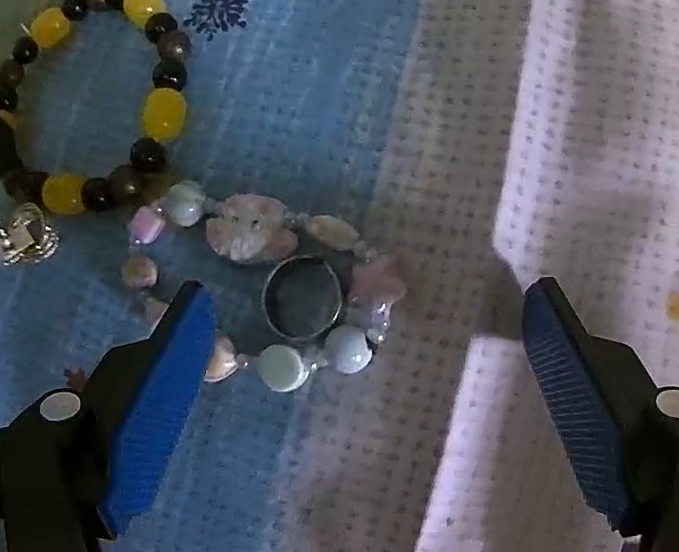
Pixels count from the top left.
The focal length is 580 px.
What is the depth value of the spot at pixel (378, 244)? Measure in centimetres. Return JSON. -> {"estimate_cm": 13.0}
What is the depth value of the spot at pixel (181, 472)? Measure in centimetres. Return JSON. -> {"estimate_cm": 13.3}
What is the depth value of the spot at pixel (341, 485)? Measure in centimetres. Return JSON. -> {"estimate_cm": 12.5}
